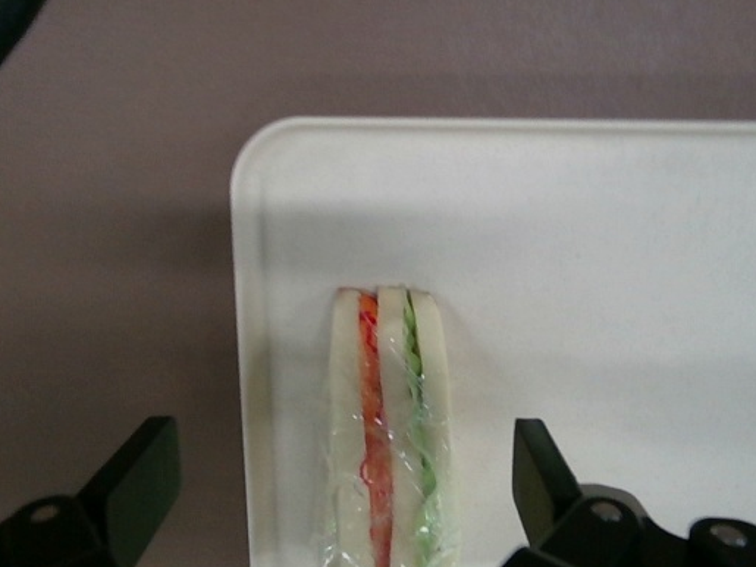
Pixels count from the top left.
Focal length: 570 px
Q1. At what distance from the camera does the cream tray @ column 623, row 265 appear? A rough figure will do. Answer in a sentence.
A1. The depth is 26 cm.

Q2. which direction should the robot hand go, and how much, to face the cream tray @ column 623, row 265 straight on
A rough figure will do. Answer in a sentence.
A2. Move 12 cm to the right and 3 cm up to align with the cream tray @ column 623, row 265.

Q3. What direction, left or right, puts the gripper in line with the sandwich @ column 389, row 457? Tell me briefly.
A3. Right.

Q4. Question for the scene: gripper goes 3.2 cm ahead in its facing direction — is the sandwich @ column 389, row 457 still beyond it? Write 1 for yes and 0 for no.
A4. 1

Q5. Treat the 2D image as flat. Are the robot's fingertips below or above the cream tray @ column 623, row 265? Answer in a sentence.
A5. In the 2D image, the robot's fingertips are below the cream tray @ column 623, row 265.

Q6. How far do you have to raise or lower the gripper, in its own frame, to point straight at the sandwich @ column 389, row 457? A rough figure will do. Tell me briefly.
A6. A correction of 5 cm down.

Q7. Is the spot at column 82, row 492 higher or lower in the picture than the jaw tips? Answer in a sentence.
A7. In the picture, the spot at column 82, row 492 appears lower than the jaw tips.

